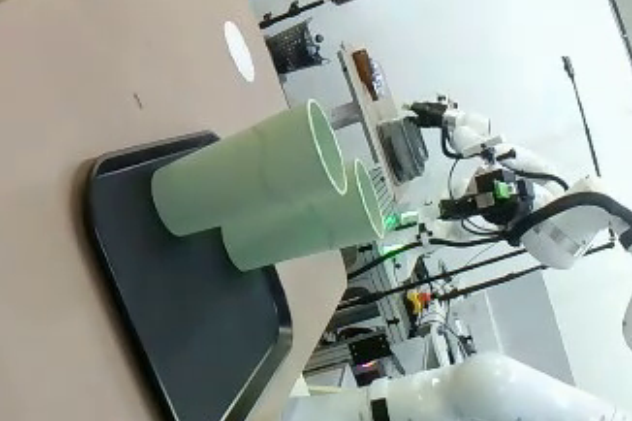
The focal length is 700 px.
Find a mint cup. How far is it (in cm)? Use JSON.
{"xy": [284, 161], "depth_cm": 54.7}
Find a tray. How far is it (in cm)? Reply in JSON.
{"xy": [206, 323], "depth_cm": 64.1}
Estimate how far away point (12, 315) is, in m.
0.384
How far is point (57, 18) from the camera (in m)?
0.520
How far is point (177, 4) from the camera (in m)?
0.824
